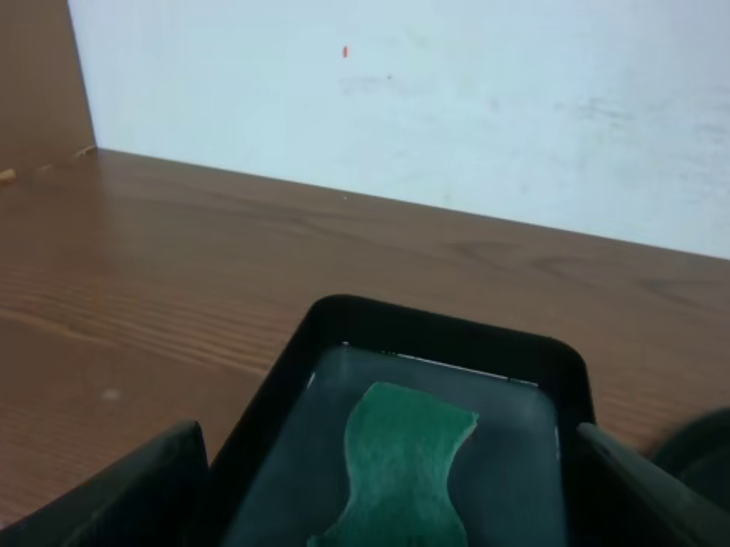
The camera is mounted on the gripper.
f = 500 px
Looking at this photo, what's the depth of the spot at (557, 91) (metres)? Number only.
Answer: 0.51
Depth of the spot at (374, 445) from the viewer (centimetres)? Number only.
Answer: 26
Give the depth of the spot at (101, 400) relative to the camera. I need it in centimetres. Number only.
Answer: 32
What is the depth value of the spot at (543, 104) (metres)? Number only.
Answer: 0.52
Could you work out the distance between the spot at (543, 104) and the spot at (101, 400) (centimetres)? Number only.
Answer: 49
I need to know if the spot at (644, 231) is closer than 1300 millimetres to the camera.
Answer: Yep.
